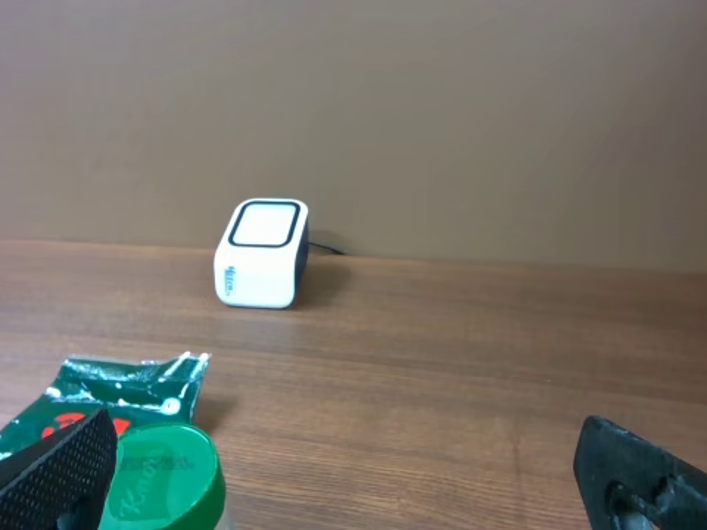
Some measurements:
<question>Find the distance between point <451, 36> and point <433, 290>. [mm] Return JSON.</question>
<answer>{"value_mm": 283}</answer>
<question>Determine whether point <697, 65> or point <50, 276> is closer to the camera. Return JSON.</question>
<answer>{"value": "point <697, 65>"}</answer>
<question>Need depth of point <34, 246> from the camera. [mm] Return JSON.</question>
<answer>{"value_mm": 697}</answer>
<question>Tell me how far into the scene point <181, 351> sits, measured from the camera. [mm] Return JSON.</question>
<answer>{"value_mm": 452}</answer>
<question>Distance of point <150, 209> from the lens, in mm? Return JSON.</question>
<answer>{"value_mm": 673}</answer>
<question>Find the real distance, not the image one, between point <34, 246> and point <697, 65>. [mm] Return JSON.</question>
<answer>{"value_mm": 874}</answer>
